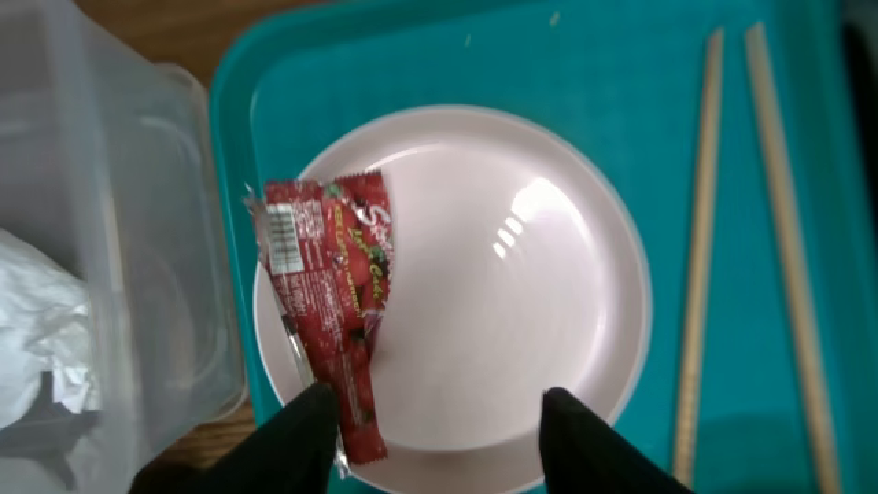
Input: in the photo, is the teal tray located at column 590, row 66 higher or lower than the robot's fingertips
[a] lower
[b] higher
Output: b
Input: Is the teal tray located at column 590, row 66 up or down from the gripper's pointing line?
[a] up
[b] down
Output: a
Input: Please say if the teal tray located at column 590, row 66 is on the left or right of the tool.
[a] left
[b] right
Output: b
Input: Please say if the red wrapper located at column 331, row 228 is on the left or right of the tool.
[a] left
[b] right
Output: a
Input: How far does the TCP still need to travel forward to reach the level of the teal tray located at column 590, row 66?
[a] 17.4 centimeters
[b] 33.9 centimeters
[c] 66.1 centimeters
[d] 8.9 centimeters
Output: a
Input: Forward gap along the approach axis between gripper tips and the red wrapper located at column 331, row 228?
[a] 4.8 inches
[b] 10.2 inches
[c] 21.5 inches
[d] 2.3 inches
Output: a
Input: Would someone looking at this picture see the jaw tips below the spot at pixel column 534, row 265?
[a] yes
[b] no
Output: a
